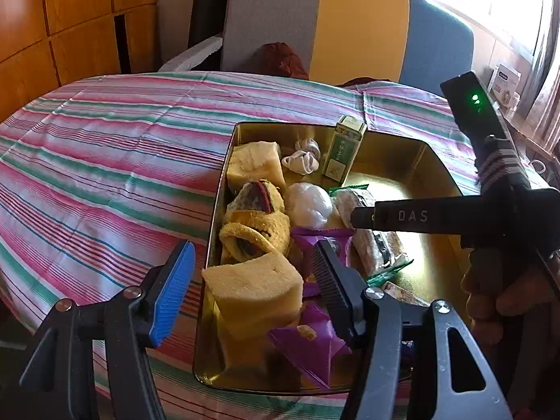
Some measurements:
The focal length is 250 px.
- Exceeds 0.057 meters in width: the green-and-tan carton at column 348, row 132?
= No.
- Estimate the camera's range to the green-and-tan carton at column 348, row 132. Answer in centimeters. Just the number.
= 24.0
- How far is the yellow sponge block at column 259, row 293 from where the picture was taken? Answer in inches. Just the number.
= 5.1
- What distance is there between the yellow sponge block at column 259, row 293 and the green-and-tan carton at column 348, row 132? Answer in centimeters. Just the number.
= 18.5
